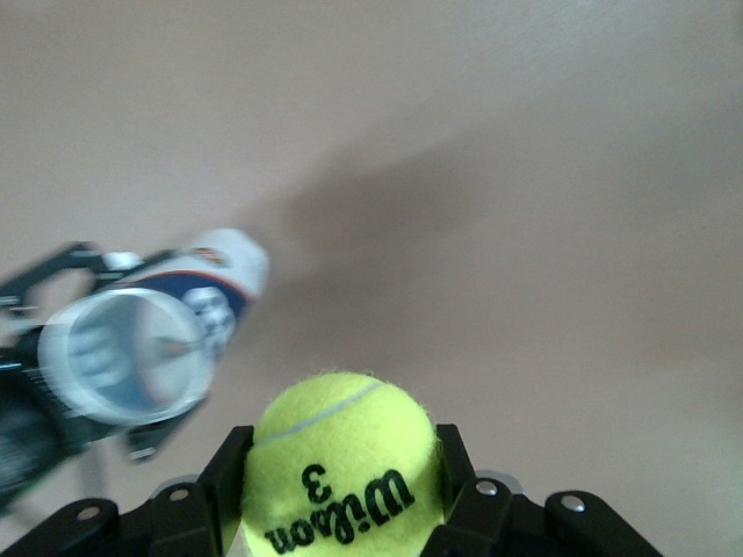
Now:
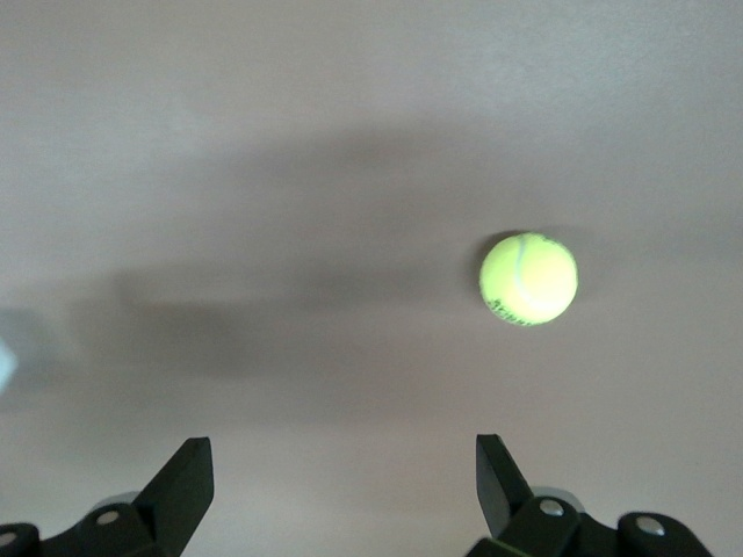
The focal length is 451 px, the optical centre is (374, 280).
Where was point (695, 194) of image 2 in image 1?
out of view
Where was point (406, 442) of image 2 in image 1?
[701, 244]
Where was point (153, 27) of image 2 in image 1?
out of view
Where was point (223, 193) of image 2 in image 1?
[473, 36]
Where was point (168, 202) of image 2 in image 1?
[417, 68]
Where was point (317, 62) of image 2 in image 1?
out of view
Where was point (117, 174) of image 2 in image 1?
[362, 58]
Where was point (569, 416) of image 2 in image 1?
out of view
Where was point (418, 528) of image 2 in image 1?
[726, 343]
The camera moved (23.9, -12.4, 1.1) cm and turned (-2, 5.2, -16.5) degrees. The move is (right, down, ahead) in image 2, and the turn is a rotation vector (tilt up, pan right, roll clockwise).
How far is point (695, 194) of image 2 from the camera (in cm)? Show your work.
Match in image 1: out of view, so can't triangulate
Estimated depth: about 31.8 cm
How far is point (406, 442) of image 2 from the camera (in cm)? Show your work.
Match in image 1: (701, 244)
Lens distortion: small
Corrected for the turn = (701, 244) rotated by (2, -5.2, 16.5) degrees = (642, 314)
Shift in x = 642 - 406 = 236 px
Pixels from centre = 642 - 374 = 268 px
Depth = (focal length * move right - pixels from centre * move ahead) / shift = (451 * 23.9 - 268 * 1.1) / 236 = (10778.9 - 294.8) / 236 = 10484.1 / 236 = 44.4 cm
